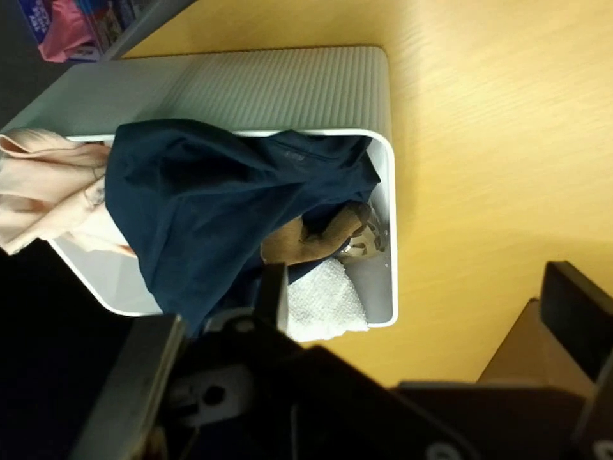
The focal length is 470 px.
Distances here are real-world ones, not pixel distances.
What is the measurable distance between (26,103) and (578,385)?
1733 mm

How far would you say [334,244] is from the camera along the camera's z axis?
0.477 meters

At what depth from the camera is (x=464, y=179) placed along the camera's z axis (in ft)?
1.880

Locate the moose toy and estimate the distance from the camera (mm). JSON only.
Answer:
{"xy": [284, 244], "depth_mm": 473}

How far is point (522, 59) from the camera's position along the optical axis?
0.452 meters

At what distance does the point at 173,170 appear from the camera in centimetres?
37.0

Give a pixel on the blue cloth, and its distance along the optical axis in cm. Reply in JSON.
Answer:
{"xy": [193, 211], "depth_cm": 37.7}

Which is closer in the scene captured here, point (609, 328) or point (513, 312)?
point (609, 328)

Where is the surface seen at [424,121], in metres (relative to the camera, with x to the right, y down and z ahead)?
(0.134, -0.122, 0.522)

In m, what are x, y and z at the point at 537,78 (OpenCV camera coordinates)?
(0.235, -0.154, 0.463)

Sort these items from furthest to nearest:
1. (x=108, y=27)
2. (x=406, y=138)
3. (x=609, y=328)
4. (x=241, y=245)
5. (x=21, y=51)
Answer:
(x=21, y=51), (x=108, y=27), (x=406, y=138), (x=241, y=245), (x=609, y=328)

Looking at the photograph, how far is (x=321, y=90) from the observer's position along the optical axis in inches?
15.87

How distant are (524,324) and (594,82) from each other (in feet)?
1.348

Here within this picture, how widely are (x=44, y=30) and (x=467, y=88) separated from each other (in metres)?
1.106

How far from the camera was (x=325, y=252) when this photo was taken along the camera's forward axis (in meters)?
0.478

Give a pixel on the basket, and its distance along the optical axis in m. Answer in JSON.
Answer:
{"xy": [394, 256], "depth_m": 0.468}

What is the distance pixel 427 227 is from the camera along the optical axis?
64.4 cm

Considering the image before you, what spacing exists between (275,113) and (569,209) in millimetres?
413

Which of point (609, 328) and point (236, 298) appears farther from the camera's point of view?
point (236, 298)

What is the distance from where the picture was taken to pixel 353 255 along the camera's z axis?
57.2 centimetres
